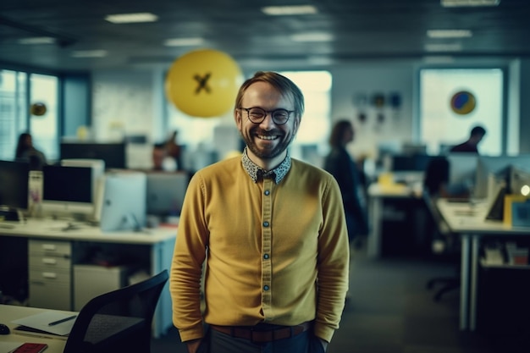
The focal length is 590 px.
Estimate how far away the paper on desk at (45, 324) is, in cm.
216.6
